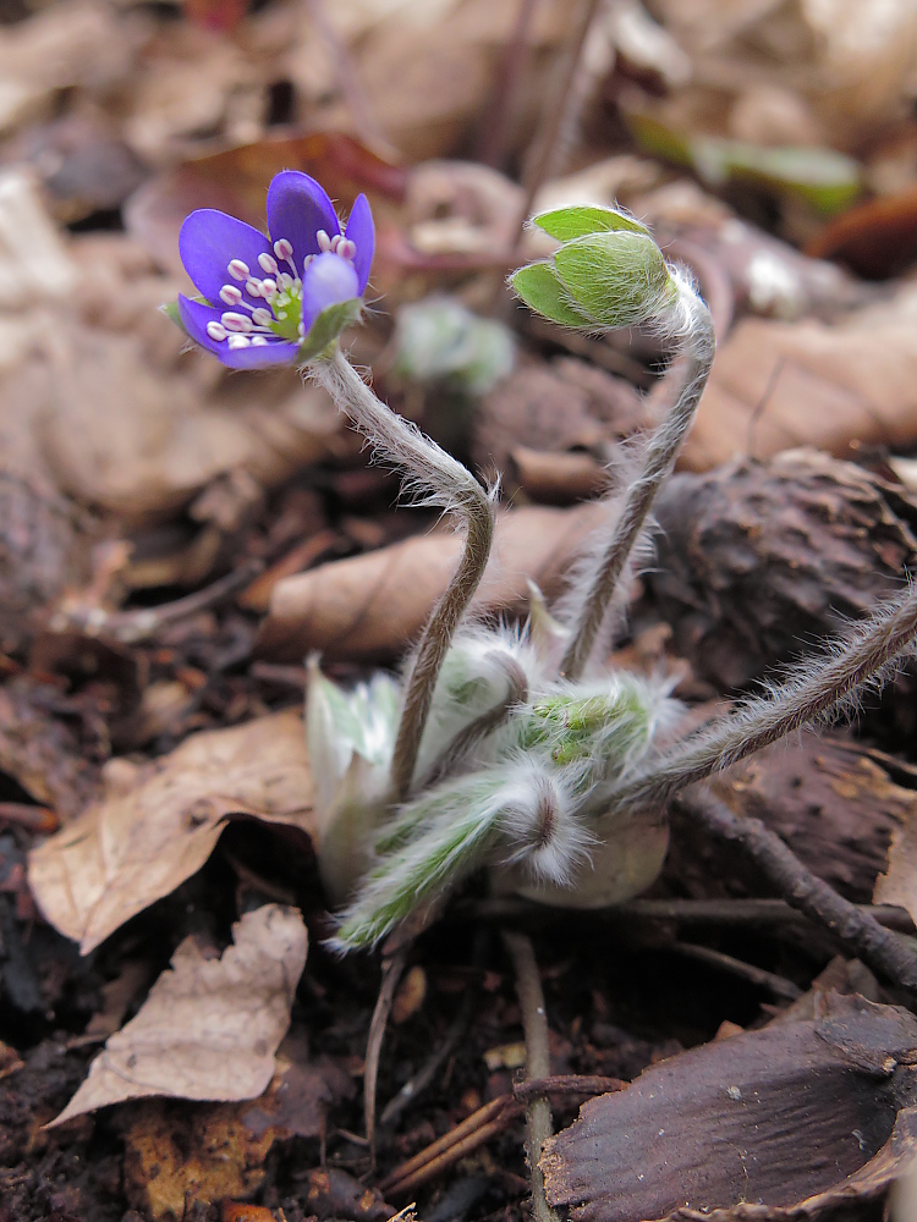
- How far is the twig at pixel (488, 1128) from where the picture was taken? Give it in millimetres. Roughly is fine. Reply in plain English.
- Its depth is about 147 millimeters.
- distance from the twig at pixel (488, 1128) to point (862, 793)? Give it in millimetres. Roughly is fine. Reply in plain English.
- About 65 millimeters.
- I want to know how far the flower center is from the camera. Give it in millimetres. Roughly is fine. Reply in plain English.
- Close to 140 millimeters.
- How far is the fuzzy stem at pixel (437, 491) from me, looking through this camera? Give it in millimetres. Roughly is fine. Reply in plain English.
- Estimated at 134 millimeters.
